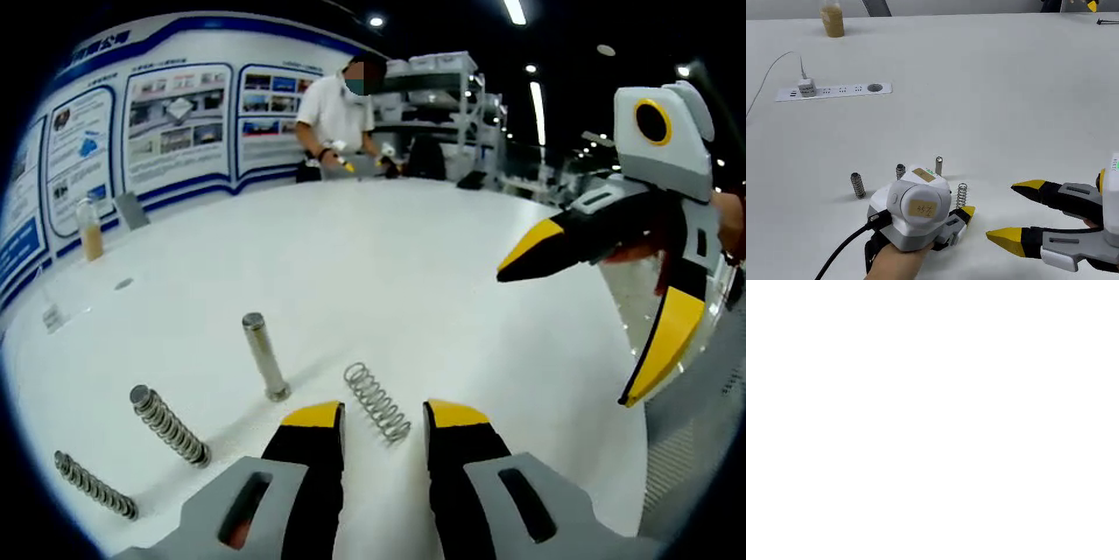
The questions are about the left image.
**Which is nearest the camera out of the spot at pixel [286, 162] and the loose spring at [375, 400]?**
the loose spring at [375, 400]

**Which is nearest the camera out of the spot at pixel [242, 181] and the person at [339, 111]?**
the person at [339, 111]

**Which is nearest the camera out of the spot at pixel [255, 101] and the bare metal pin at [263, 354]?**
the bare metal pin at [263, 354]

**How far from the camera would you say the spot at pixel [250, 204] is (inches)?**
approximately 27.1 inches

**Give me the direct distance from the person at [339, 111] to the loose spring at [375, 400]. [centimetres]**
approximately 148.0 centimetres

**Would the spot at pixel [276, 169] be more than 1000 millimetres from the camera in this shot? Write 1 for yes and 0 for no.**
1

